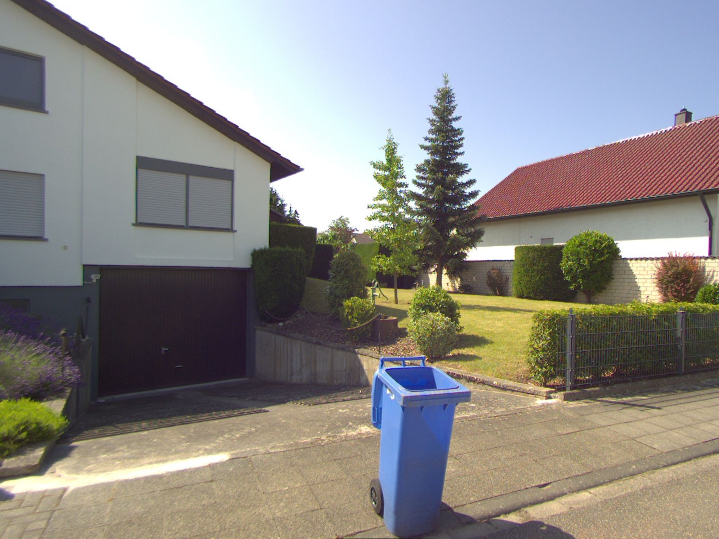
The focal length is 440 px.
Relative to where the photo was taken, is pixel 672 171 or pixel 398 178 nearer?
pixel 398 178

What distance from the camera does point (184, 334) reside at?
12.4 m

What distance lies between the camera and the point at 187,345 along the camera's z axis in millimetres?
12394

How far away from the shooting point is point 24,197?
33.5 ft

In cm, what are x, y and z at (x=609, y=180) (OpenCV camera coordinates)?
(1109, -379, 1907)

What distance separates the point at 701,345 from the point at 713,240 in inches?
434

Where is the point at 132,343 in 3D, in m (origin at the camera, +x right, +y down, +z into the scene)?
(-5.79, 1.82, 11.61)

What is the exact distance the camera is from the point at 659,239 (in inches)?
652

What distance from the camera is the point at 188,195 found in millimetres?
12073

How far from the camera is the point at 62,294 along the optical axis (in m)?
10.6

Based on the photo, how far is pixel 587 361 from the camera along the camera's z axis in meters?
6.03

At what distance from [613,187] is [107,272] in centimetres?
1861

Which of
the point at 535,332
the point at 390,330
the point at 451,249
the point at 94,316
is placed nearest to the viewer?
the point at 535,332

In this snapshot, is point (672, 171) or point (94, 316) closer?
point (94, 316)

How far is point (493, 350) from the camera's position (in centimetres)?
756

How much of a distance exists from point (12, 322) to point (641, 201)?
19702mm

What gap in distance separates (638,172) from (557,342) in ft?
53.0

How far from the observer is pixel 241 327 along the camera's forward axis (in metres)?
13.2

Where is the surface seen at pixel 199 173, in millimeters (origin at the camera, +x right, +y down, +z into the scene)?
(-4309, -2490, 12202)

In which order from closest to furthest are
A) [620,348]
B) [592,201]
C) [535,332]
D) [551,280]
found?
[535,332], [620,348], [551,280], [592,201]

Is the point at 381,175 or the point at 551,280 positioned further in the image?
the point at 551,280

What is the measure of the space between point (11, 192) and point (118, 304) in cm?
322

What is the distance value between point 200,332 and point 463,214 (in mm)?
12847
